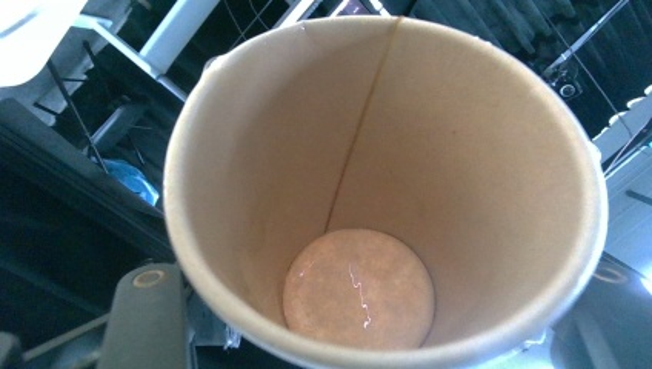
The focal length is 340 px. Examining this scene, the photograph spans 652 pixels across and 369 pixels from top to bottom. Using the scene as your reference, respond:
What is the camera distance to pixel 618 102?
2314 mm

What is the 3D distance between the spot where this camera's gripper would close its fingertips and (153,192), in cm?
195.1

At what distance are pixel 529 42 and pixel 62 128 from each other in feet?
9.227

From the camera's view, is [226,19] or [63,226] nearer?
[63,226]

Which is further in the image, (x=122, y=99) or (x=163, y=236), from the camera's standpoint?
(x=122, y=99)

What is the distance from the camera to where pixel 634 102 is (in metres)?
2.311

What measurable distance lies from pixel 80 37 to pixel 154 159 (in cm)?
71.2

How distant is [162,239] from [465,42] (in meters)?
1.346

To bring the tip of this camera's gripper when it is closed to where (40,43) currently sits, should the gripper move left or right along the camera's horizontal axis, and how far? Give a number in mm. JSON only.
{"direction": "left", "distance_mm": 297}

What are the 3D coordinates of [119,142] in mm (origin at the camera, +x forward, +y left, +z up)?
(1898, 1178, 240)

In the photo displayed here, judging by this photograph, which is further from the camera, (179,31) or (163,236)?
(179,31)

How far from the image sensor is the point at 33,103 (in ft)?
5.519

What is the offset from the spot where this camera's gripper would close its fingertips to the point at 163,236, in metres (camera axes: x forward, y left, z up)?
(1.150, 0.621, -0.190)

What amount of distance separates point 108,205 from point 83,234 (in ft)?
0.395

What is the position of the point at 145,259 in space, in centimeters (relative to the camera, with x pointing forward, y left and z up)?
(124.9, 67.6, -28.1)

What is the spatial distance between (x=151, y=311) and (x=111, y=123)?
1825 millimetres

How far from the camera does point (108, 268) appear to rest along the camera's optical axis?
1.115 meters

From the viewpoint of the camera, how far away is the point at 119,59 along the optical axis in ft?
6.035

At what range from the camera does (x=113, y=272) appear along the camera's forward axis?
43.94 inches

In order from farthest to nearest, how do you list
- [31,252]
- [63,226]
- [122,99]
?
[122,99] > [63,226] > [31,252]

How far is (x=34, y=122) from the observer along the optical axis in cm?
116.3

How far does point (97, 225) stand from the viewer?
1.183m

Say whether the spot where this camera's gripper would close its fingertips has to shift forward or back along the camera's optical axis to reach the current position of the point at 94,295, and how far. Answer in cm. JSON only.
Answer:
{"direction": "forward", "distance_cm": 91.1}

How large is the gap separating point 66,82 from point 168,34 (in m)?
0.625

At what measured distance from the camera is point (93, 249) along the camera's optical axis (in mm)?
1116

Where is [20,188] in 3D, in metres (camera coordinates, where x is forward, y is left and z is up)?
(1.067, 0.979, -0.013)

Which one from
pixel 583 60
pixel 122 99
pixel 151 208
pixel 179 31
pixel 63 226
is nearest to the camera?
pixel 63 226
